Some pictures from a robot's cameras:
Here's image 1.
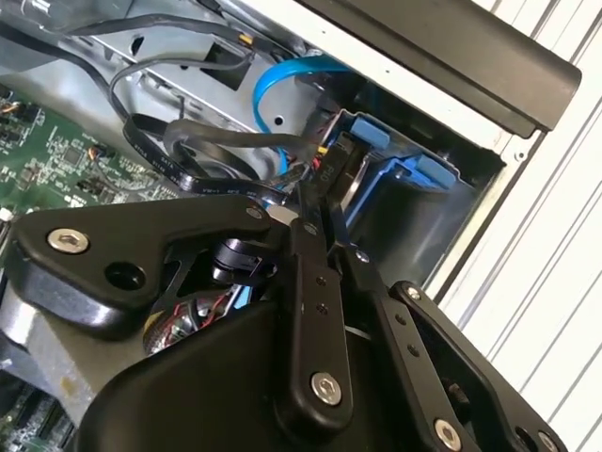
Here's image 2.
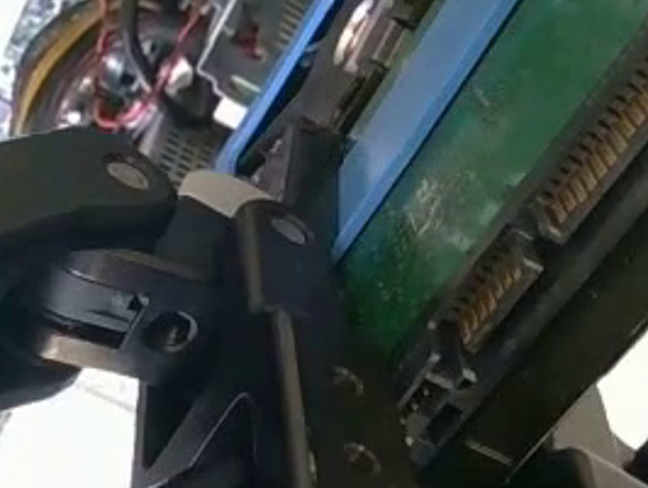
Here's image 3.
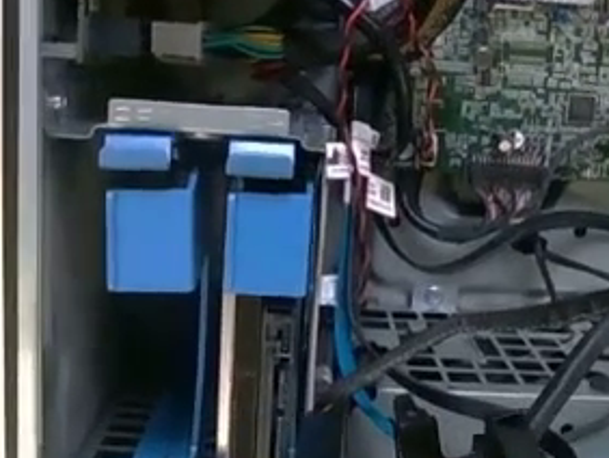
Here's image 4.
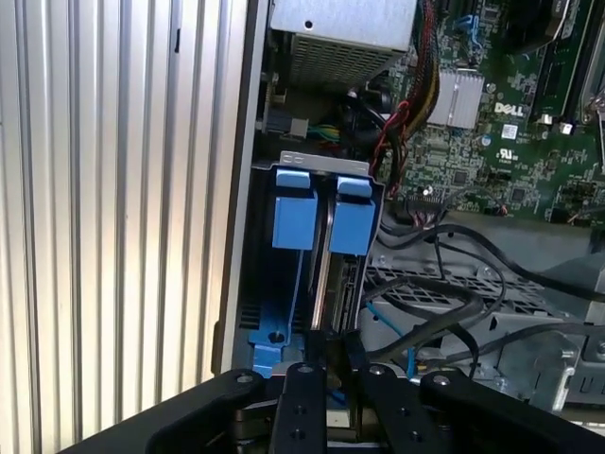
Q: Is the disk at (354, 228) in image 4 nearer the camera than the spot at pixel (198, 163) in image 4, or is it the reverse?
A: disk at (354, 228) in image 4
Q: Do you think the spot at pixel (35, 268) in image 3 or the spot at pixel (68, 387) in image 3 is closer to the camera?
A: spot at pixel (35, 268) in image 3
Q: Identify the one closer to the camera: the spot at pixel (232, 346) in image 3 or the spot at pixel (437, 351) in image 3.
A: spot at pixel (232, 346) in image 3
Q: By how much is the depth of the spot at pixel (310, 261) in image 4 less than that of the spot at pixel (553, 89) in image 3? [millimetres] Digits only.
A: 109
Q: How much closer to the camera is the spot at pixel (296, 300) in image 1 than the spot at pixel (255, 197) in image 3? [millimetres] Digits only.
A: 129
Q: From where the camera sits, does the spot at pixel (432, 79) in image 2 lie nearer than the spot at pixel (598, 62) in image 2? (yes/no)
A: no
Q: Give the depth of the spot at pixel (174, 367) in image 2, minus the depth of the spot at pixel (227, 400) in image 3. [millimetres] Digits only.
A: -121
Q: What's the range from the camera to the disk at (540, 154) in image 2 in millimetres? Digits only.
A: 101
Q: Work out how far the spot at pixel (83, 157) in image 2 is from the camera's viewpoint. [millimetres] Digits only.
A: 108
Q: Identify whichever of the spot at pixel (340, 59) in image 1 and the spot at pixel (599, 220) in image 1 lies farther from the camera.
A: spot at pixel (599, 220) in image 1
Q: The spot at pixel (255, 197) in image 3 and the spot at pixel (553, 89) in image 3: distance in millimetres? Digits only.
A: 178
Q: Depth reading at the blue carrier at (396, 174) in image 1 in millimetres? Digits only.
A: 186
